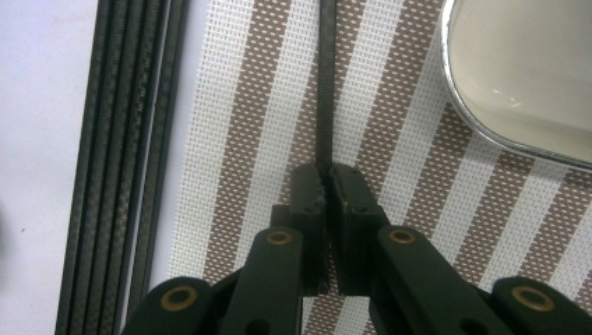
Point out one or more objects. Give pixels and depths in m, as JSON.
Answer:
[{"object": "white tray", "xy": [515, 77], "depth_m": 0.093}]

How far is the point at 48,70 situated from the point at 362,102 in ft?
0.362

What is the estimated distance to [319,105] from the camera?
0.328 ft

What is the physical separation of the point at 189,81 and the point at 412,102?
75 mm

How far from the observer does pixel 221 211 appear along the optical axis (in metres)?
0.113

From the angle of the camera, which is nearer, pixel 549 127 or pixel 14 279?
pixel 549 127

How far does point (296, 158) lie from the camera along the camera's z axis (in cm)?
10.5

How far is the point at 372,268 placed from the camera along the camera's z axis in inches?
2.97

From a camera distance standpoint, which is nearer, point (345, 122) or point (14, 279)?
point (345, 122)

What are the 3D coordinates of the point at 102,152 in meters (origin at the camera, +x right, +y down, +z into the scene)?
(-0.070, -0.006, 0.110)

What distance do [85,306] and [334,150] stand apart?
12.1cm

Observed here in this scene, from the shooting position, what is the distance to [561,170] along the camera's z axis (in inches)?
3.91

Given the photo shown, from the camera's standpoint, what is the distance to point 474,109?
96 mm

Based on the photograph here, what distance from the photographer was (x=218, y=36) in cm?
9.9

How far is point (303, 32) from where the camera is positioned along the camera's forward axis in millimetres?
96

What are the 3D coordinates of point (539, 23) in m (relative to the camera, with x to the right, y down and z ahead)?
(0.072, -0.043, 0.089)

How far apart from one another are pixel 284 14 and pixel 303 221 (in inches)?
2.57
